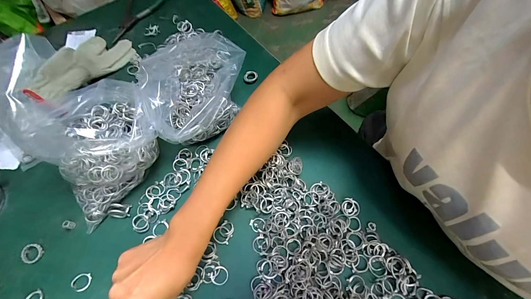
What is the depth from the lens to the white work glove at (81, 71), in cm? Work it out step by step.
Edges: (23, 90), (131, 42)
True size across the view ≈ 21.1 cm
Apparent size = √((131 - 23)² + (90 - 42)²) = 118 px
Focal length ≈ 250 px
Distance = focal length · true size / apparent size = 250 · 21.1 / 118 = 44.7 cm
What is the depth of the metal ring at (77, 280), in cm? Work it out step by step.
Edges: (70, 282), (91, 282)
True size across the view ≈ 2.6 cm
Apparent size = 91 - 70 = 21 px
Distance = focal length · true size / apparent size = 250 · 2.6 / 21 = 31.0 cm
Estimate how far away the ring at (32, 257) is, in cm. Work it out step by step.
Edges: (20, 252), (44, 252)
True size across the view ≈ 3.1 cm
Apparent size = 44 - 20 = 24 px
Distance = focal length · true size / apparent size = 250 · 3.1 / 24 = 32.3 cm
